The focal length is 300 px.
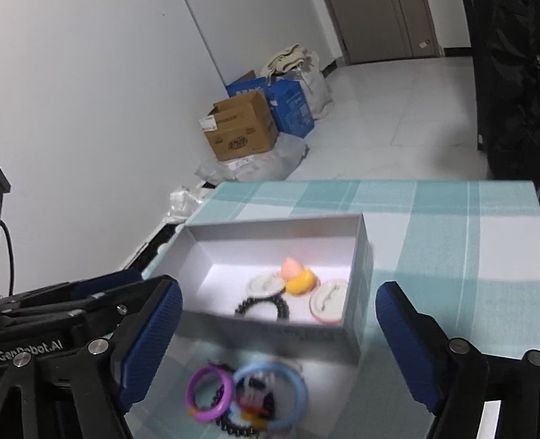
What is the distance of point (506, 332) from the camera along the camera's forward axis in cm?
14.7

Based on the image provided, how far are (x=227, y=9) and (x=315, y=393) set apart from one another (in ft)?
5.42

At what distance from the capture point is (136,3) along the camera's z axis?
86.7 centimetres

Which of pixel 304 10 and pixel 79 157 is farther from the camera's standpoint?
pixel 304 10

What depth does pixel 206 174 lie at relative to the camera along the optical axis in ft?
4.13

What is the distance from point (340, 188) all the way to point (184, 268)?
0.668 feet

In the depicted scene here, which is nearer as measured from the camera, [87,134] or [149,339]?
[149,339]

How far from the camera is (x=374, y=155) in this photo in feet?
3.69

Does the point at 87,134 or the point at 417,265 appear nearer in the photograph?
the point at 417,265

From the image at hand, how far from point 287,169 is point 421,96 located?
0.92 meters

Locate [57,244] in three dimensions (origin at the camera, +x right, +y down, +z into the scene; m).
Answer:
(-0.717, 0.094, 0.812)

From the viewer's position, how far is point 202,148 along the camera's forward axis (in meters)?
1.28

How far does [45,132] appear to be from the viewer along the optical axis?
723 mm

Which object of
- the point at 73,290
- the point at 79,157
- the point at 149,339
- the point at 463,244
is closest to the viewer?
the point at 149,339

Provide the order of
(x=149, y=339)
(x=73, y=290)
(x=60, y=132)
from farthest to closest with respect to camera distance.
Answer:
(x=60, y=132) > (x=73, y=290) > (x=149, y=339)

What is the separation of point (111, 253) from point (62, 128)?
1.593 feet

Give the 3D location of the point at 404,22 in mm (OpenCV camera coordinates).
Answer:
(1029, -1511, 1749)

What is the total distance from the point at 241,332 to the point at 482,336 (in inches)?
6.79

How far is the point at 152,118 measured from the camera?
3.464 ft

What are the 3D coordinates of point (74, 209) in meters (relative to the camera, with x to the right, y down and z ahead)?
(-0.670, -0.027, 0.856)

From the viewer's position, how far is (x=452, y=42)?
5.404 feet

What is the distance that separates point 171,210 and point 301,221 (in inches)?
40.04

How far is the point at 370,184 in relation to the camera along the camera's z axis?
33.7 cm
